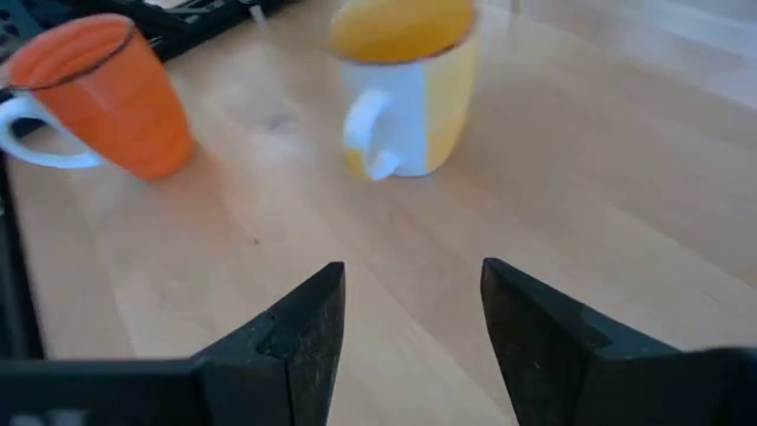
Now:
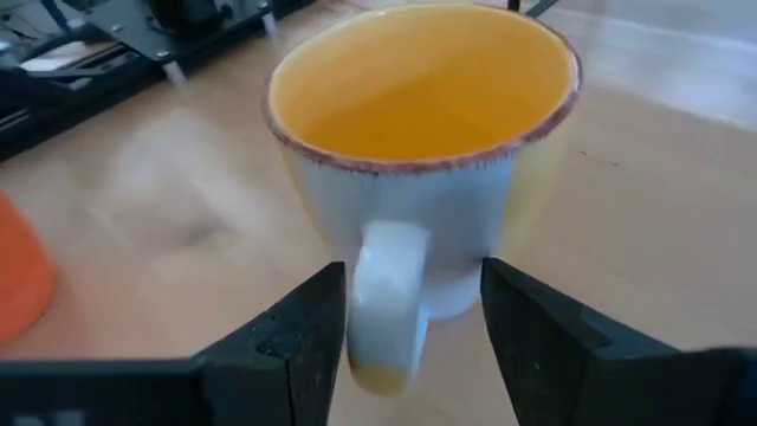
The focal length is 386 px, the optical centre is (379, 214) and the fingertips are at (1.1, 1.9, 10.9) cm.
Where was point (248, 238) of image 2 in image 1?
[307, 126]
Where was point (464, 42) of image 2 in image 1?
out of view
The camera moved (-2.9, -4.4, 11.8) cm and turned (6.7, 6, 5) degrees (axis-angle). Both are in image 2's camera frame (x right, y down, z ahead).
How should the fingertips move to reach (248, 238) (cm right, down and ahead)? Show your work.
In image 1: (307, 126)
Lens distortion: small
Corrected for the turn = (307, 126) rotated by (-6.7, -6, -5) degrees = (260, 179)
Disparity in y = 179 - 238 = -59 px
Pixels from centre = 179 - 214 = -35 px
Depth = (focal length * move down - pixels from centre * move ahead) / disparity = (386 * (-4.4) - (-35) * 11.8) / (-59) = (-1698.4 - (-413)) / (-59) = -1285.4 / (-59) = 21.8 cm
Right of the camera = (x - centre x) * depth / focal length = (248 - 379) * 21.8 / 386 = -7.4 cm
Down from the camera = (y - centre y) * depth / focal length = (238 - 214) * 21.8 / 386 = 1.4 cm
Offset = (right, down, depth) - fingertips = (-7.4, 1.4, 21.8) - (1.1, 1.9, 10.9) = (-8.5, -0.5, 10.9) cm
Between the fingers? no
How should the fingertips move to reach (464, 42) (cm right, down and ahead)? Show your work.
In image 1: out of view, so can't triangulate
Estimated depth ~ 13.9 cm
Right of the camera = (x - centre x) * depth / focal length = (464 - 379) * 13.9 / 386 = 3.1 cm
Down from the camera = (y - centre y) * depth / focal length = (42 - 214) * 13.9 / 386 = -6.2 cm
Offset = (right, down, depth) - fingertips = (3.1, -6.2, 13.9) - (1.1, 1.9, 10.9) = (2.0, -8.1, 3.0) cm
Between the fingers? no
